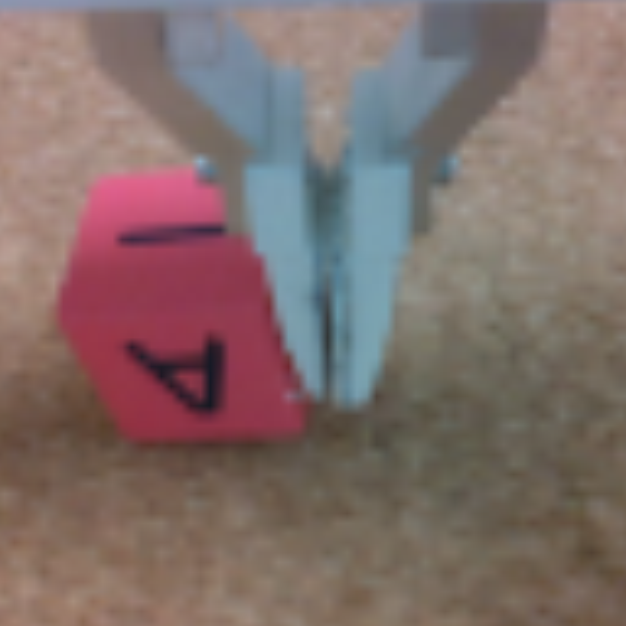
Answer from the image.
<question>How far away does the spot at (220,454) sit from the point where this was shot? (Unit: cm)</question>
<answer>Approx. 18.9 cm.</answer>
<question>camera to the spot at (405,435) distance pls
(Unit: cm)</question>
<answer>Approx. 19.1 cm.</answer>
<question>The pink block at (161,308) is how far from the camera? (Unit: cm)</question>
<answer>Approx. 24.4 cm.</answer>
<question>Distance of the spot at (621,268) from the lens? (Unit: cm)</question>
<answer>Approx. 21.7 cm.</answer>
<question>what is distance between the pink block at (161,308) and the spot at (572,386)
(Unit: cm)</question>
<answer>Approx. 9.9 cm.</answer>
